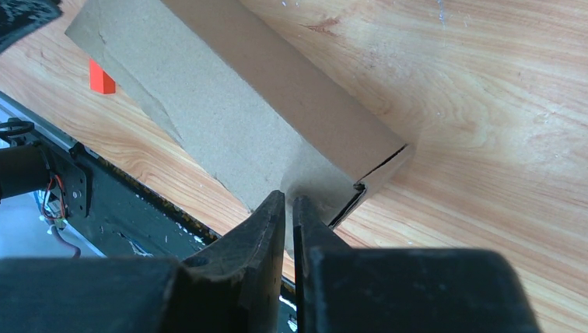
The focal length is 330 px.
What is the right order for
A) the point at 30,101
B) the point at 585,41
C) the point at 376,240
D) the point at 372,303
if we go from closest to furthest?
the point at 372,303, the point at 585,41, the point at 376,240, the point at 30,101

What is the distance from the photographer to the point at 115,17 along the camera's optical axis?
0.579 feet

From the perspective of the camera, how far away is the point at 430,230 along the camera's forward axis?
0.215 meters

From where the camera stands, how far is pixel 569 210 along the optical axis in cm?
17.2

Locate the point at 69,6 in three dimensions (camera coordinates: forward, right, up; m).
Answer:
(0.366, -0.247, 0.176)

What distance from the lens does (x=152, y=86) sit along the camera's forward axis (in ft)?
0.567

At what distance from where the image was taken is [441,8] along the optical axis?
18.1 cm

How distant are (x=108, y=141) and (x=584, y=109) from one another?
1.387 ft

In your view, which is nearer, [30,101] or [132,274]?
[132,274]

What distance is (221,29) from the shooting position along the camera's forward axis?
180 millimetres

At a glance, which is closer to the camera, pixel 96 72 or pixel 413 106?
pixel 413 106

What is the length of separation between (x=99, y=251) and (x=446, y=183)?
44.4 centimetres

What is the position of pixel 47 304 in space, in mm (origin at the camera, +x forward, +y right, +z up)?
(32, -23, -13)

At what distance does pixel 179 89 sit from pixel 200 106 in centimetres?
1.5

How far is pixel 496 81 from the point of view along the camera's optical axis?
0.176m

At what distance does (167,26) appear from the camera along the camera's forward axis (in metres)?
0.165

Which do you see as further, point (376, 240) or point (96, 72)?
point (96, 72)

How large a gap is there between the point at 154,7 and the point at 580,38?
0.210 metres

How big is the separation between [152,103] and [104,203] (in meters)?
0.304

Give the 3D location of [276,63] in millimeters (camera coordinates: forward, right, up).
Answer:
(188, -10, 58)

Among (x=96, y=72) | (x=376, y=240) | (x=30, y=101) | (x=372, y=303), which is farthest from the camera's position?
(x=30, y=101)

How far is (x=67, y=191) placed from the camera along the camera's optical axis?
450mm

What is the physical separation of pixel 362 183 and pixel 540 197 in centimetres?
11.4
